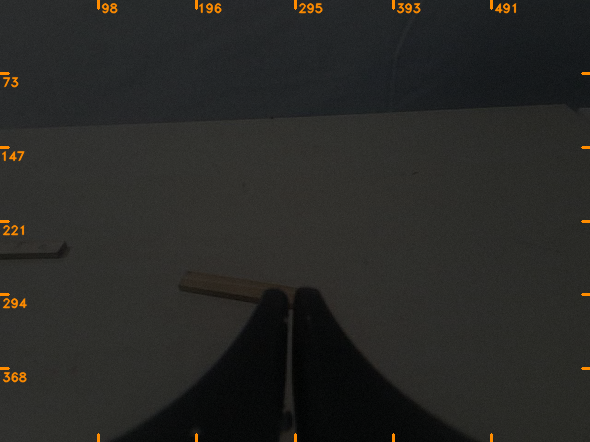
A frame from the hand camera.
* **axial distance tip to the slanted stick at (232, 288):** 23.4cm
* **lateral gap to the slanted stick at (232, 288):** 4.8cm left
